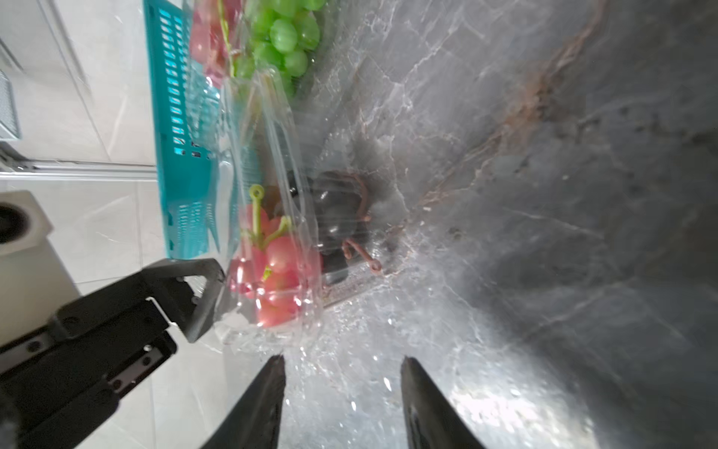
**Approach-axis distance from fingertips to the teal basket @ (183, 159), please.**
17.5 centimeters.

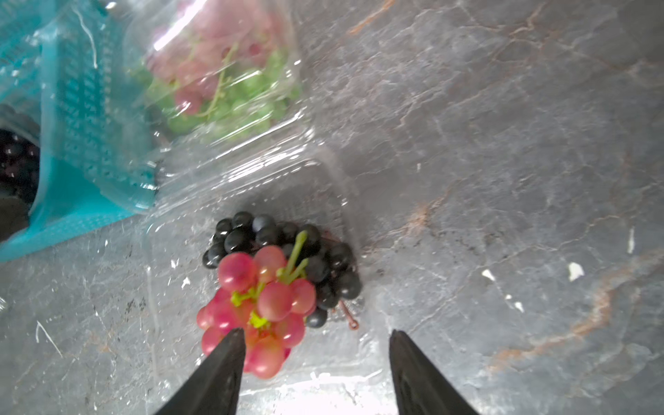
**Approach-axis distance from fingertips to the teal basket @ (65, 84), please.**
13.0 centimeters.

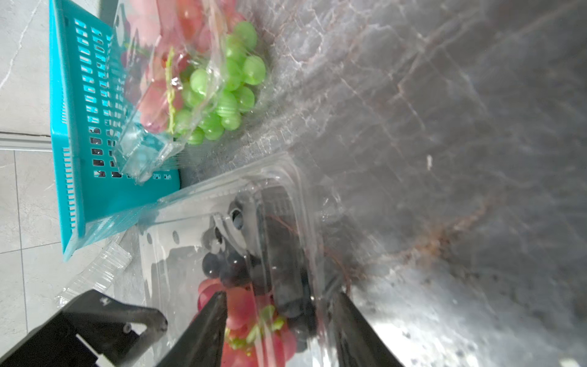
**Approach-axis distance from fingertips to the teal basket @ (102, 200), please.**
10.4 centimeters.

